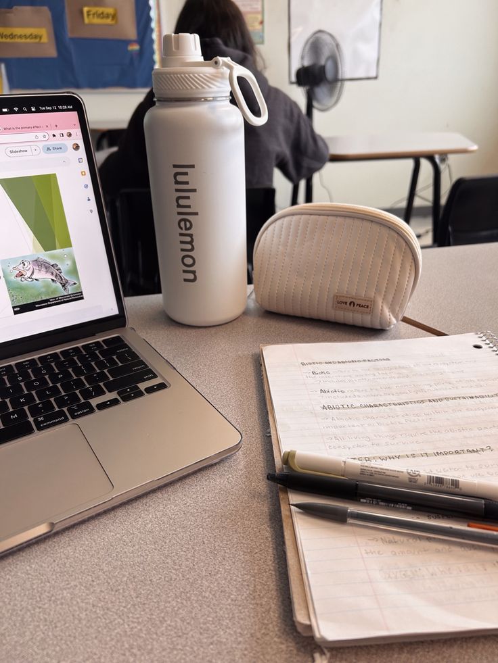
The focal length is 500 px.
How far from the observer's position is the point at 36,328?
49cm

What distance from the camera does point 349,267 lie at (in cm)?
54

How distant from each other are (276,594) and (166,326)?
37 centimetres

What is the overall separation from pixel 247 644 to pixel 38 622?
108 millimetres

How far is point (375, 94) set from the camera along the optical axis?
2.95m

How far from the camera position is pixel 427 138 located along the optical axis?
2.23 meters

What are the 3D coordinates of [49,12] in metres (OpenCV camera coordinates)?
(-0.97, -1.55, 2.42)

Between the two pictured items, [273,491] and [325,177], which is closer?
[273,491]

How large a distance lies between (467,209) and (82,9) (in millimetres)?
2213

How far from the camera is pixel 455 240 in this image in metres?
1.30

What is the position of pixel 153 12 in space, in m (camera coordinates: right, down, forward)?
(-0.49, -1.65, 2.57)

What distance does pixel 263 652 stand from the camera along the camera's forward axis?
0.24 m

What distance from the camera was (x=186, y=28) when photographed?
4.69ft

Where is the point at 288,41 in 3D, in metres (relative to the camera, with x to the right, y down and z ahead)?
(0.22, -1.61, 2.75)

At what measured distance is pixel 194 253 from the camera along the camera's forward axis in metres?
0.53

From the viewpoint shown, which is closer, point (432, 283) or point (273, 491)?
point (273, 491)

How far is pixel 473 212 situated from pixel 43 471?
1.24 m

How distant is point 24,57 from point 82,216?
8.27 feet

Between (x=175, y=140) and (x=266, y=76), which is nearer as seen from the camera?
(x=175, y=140)

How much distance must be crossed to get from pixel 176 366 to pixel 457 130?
323 cm

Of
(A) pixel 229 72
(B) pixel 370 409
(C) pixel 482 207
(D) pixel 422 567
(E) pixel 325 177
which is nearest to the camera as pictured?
(D) pixel 422 567

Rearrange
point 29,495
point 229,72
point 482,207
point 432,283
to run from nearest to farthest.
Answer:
point 29,495, point 229,72, point 432,283, point 482,207

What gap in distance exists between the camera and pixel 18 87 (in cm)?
253
